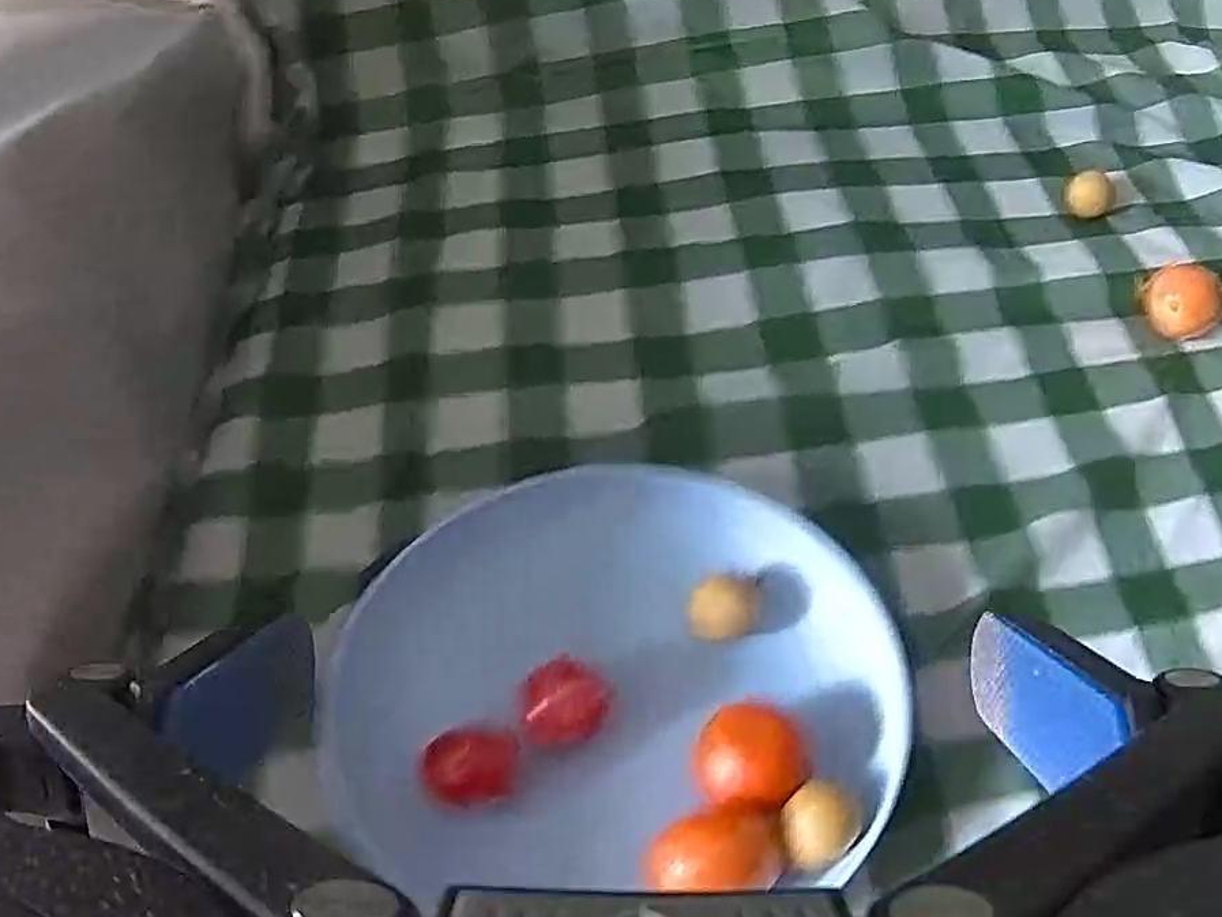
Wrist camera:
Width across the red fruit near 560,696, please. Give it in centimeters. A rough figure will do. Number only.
3
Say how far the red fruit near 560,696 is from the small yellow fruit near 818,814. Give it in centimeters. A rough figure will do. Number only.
9
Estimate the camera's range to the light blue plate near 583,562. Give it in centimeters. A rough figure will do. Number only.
38
